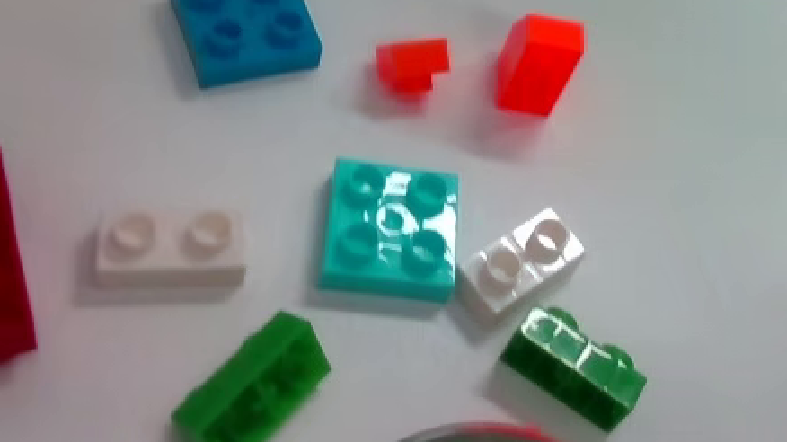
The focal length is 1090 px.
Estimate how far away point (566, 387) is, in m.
0.253
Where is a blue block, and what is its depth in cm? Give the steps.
Location: (243, 17)
Opposite edges: (184, 33), (306, 10)
Apparent size = √((306 - 184)² + (33 - 10)²) = 124 px
Physical size ≈ 3.1 cm
Depth = focal length × physical size / apparent size = 1090 × 3.1 / 124 = 27.2 cm
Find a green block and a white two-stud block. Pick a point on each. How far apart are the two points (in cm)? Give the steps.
Green block: at (243, 403), depth ≈ 22.5 cm
White two-stud block: at (148, 248), depth ≈ 23.9 cm
Offset in the image plane ≈ 3.8 cm
Depth offset = 23.9 - 22.5 = 1.4 cm
Distance = √(offset in the image plane² + depth offset²) = √(3.8² + 1.4²) = 4.0 cm
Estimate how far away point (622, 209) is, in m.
0.296
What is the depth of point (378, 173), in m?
0.266
